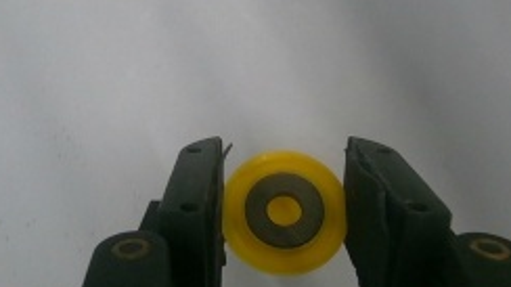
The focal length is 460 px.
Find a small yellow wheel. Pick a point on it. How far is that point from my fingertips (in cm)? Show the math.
Where the fingertips would meet: pixel (284, 200), depth ≈ 11.2 cm
Small yellow wheel: pixel (283, 225), depth ≈ 9.6 cm
Ahead = object depth − fingertip depth = 9.6 − 11.2 = -1.6 cm
Right of the fingertips ≈ -0.1 cm
Down from the fingertips ≈ 0.4 cm
Straight-line distance = √(ahead² + right² + down²) = √((-1.6)² + (-0.1)² + 0.4²) = 1.7 cm
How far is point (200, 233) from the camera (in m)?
0.076
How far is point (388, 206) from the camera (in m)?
0.080
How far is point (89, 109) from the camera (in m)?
0.146
